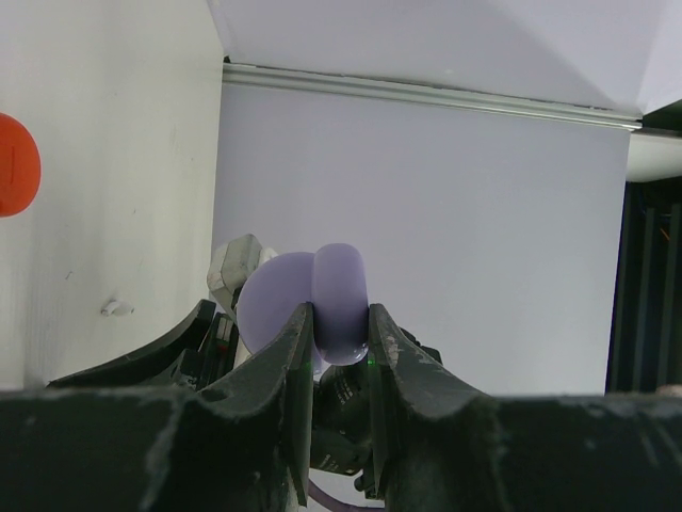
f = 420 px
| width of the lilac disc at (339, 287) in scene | 1.8 centimeters |
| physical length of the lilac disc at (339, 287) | 4.3 centimeters |
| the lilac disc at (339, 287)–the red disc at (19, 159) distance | 17.5 centimeters |
